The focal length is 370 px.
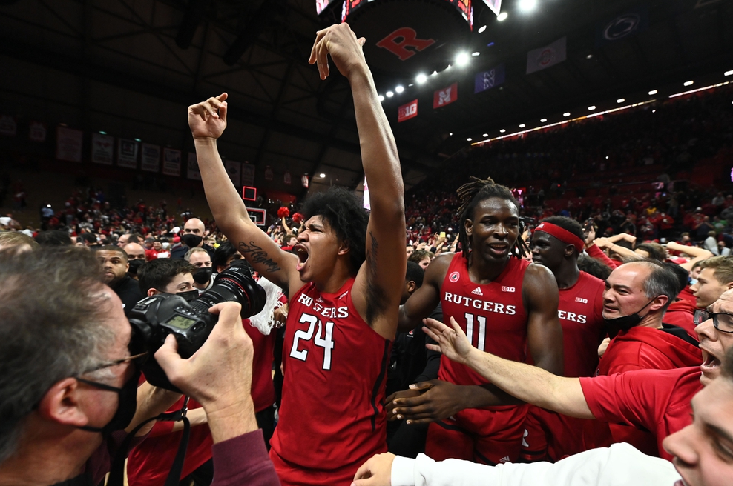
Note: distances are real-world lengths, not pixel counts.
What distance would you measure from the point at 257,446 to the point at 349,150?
2307cm

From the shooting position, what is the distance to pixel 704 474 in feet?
2.50

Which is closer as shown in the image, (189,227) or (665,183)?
(189,227)

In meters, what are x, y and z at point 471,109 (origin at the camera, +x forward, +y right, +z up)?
(20.44, 5.93, 7.51)

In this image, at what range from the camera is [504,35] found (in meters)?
13.5

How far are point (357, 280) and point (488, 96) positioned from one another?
19.8m

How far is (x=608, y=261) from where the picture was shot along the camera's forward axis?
15.6 feet

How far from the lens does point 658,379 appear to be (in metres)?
1.43

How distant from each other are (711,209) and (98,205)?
81.8ft

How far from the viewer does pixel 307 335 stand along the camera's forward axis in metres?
1.74

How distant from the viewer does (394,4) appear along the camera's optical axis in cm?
669

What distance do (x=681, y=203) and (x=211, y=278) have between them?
51.7ft

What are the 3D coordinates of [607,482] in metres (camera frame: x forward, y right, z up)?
(1.01, 0.69, -0.69)

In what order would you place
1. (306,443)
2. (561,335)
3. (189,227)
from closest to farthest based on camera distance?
(306,443) → (561,335) → (189,227)

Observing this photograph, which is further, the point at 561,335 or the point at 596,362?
the point at 596,362

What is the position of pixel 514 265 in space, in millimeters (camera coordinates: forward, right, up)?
(2211, 913, -140)

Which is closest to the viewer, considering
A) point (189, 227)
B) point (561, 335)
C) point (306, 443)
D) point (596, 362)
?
point (306, 443)

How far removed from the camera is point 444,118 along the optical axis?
2205 centimetres

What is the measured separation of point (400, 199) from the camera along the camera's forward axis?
146 cm

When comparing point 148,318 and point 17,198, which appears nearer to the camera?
point 148,318

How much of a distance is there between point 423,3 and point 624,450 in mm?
7599

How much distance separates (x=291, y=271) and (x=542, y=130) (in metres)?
24.7

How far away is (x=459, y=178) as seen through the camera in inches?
988
